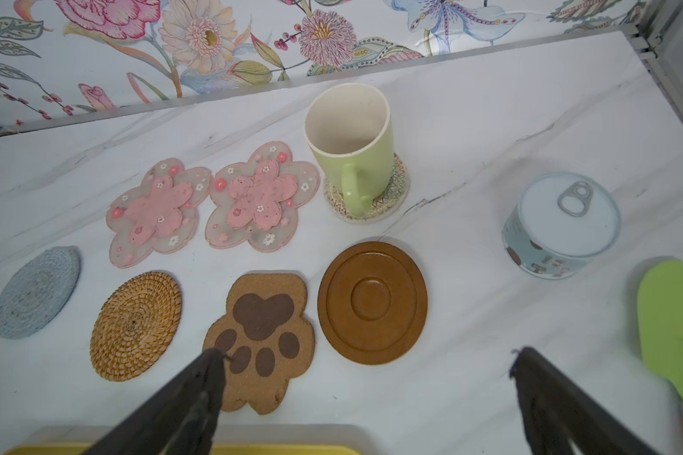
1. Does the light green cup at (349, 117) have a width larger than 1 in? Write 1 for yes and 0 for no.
1
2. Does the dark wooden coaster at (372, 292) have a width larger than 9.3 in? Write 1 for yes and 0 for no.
0
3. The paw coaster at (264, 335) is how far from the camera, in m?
Its depth is about 0.295 m.
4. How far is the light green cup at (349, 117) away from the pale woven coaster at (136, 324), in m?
Roughly 0.320 m in a straight line.
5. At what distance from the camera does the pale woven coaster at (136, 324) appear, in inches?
It's about 12.9 in away.
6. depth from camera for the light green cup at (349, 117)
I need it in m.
It's about 0.302 m away.
